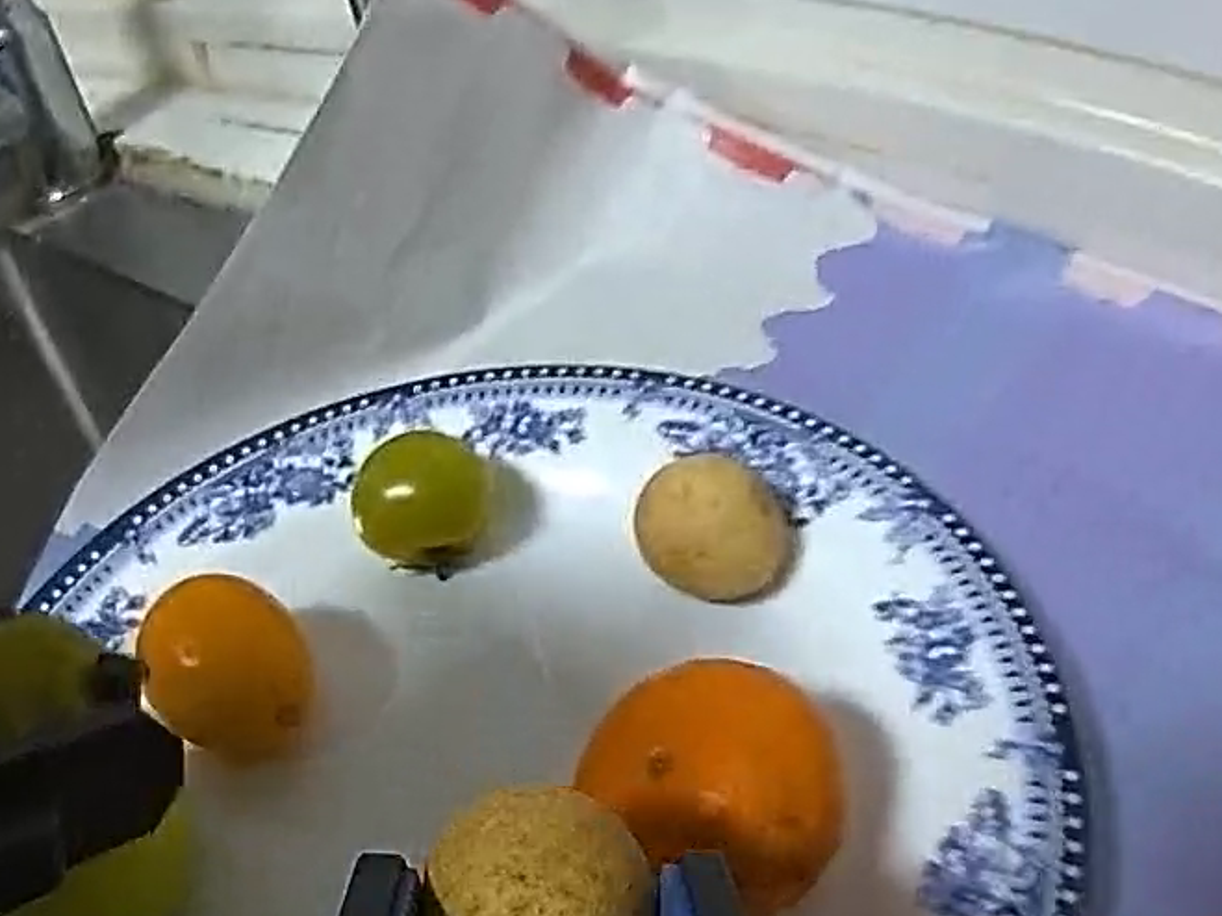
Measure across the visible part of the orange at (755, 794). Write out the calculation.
Real span ≈ 3.9 cm
Endpoints: (620, 698), (836, 852)
Span in the image = √((836 - 620)² + (852 - 698)²) = 265 px
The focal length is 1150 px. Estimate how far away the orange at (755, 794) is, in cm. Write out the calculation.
Distance from the camera = focal length × real span / span in the image = 1150 × 3.9 / 265 = 16.9 cm
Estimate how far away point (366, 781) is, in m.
0.209
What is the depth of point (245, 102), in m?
0.472
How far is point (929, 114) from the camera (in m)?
0.270
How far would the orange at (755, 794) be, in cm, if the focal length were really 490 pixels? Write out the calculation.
Distance from the camera = focal length × real span / span in the image = 490 × 3.9 / 265 = 7.2 cm
